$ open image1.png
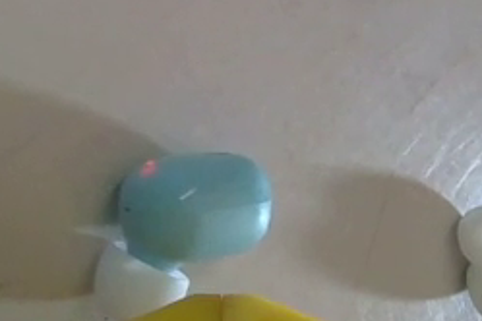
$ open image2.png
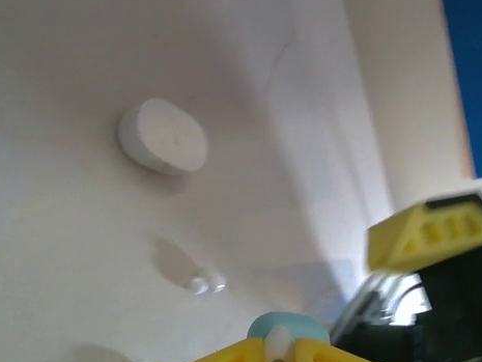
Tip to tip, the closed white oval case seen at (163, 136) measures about 0.060 meters.
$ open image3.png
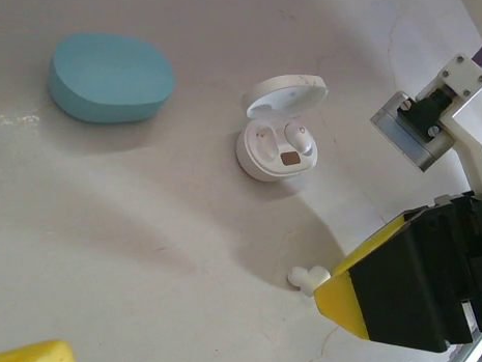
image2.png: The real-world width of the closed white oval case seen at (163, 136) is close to 0.043 meters.
